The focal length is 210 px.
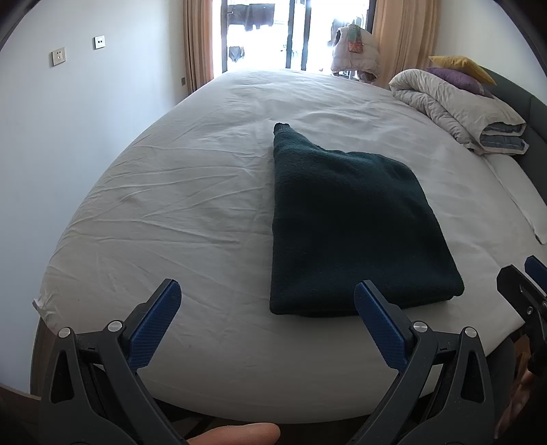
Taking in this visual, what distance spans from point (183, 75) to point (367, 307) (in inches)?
98.39

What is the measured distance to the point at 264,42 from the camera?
191.4 cm

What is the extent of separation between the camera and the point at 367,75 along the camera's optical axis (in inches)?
69.53

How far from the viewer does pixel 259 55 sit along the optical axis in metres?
2.052

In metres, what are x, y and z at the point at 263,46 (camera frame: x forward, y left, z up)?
(1.947, 0.084, 2.197)

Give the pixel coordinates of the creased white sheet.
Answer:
(191, 192)

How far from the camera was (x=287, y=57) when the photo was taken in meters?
1.985

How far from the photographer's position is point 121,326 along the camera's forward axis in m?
0.061

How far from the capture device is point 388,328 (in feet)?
0.237

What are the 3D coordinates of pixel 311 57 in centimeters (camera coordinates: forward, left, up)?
(198.2, -50.8, 203.7)

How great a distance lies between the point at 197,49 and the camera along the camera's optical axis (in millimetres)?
1523

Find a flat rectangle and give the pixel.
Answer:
(352,226)

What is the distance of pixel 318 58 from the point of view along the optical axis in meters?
1.975
